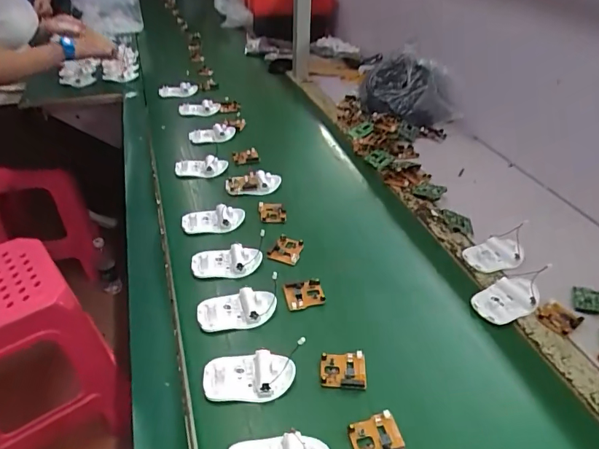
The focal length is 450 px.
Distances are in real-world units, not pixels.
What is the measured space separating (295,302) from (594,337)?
37.4 centimetres

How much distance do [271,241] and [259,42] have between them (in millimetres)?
996

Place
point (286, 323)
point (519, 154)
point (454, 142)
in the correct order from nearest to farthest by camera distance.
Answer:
point (286, 323) → point (454, 142) → point (519, 154)

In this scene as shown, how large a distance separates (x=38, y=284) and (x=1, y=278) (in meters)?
0.093

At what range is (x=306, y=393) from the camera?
0.489 m

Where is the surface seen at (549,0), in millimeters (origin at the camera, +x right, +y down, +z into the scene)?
(447, -402, 808)

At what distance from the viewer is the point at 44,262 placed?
3.537ft

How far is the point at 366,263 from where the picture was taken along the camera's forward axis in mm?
673

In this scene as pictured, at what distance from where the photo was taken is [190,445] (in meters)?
0.441

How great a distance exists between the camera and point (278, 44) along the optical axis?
4.864 feet

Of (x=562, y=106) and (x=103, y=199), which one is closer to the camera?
(x=562, y=106)

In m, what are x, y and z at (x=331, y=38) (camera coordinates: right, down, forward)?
(0.107, -0.627, 1.518)

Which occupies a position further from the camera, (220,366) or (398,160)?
(398,160)

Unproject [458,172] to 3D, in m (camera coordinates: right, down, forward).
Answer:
(0.321, -0.105, 0.908)

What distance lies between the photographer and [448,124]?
1063mm

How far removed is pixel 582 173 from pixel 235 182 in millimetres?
958

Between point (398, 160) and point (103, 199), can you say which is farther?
point (103, 199)

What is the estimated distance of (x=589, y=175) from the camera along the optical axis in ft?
3.976

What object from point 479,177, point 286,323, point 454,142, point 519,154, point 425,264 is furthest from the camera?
point 519,154

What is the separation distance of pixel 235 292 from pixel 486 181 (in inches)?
22.50

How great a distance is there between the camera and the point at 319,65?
51.96 inches

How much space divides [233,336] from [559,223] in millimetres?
583

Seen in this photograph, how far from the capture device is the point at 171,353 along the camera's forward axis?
1.740 ft
